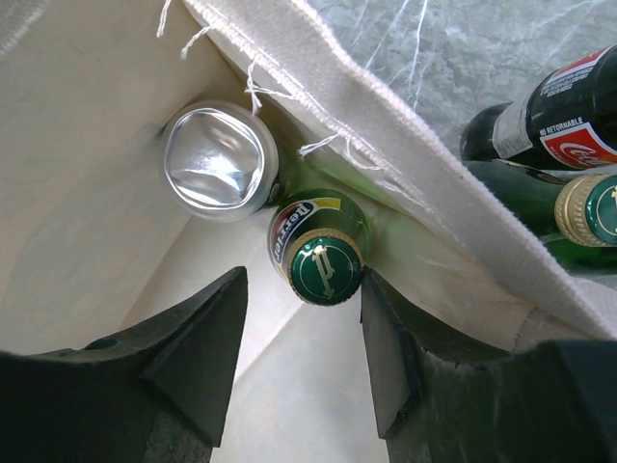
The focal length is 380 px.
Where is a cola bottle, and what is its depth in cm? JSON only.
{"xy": [549, 121], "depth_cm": 19.8}
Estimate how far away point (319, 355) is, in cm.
28.4
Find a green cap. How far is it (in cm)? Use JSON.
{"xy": [326, 265], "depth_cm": 13.0}
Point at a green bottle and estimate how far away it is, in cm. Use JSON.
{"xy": [588, 207], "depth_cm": 13.6}
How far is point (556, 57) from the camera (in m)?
0.32
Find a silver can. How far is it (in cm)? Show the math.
Location: (220, 159)
Endpoints: (220, 100), (220, 221)
Apparent span = 221 - 100 = 121 px
Actual span: about 5.4 cm
Distance = focal length * actual span / apparent span = 380 * 5.4 / 121 = 17.0 cm
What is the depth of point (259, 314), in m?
0.32
